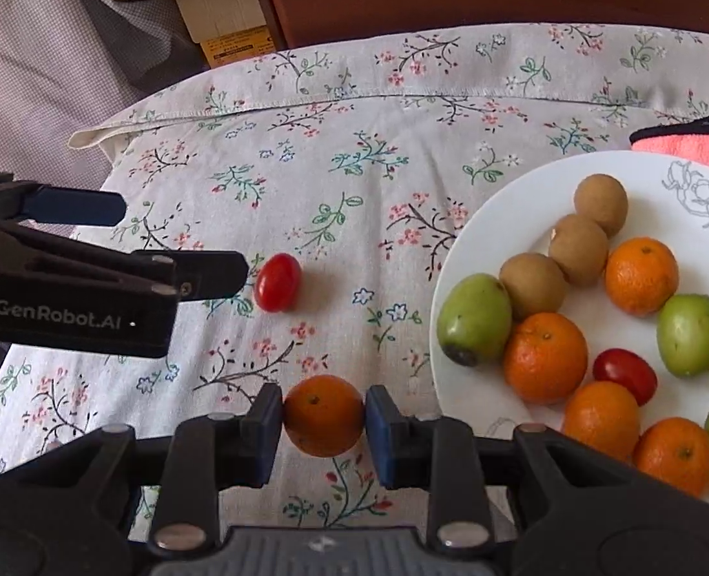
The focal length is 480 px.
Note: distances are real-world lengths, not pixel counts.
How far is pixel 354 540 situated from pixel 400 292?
17.0 cm

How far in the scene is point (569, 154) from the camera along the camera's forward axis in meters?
0.26

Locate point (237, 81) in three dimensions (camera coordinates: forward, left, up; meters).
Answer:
(0.355, 0.093, 0.167)

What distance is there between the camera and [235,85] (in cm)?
35.6

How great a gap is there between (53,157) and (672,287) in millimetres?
635

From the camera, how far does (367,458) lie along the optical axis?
0.584 feet

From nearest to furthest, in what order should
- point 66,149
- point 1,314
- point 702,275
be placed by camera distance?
point 1,314, point 702,275, point 66,149

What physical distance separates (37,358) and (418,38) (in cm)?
33.5

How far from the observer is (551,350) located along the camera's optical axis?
157 millimetres

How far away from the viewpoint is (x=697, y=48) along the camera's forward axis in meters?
0.27

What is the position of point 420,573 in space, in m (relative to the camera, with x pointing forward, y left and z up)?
(0.051, -0.009, -0.035)

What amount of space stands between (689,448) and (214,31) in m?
0.57

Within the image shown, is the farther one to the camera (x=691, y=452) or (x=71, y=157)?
(x=71, y=157)

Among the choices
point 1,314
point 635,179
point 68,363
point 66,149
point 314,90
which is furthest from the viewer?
point 66,149

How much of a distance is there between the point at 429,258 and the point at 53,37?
0.48 metres

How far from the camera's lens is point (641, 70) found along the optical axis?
0.919 feet

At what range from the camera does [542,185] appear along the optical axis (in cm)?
22.5

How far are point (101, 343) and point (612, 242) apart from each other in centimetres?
21.3

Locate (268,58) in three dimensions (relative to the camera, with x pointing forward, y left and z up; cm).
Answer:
(34.8, 6.6, 18.3)

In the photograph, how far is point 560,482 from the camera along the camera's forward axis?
6.9 cm

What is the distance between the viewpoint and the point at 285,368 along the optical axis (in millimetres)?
210

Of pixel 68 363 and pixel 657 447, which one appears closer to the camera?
pixel 657 447

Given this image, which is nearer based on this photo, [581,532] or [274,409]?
[581,532]
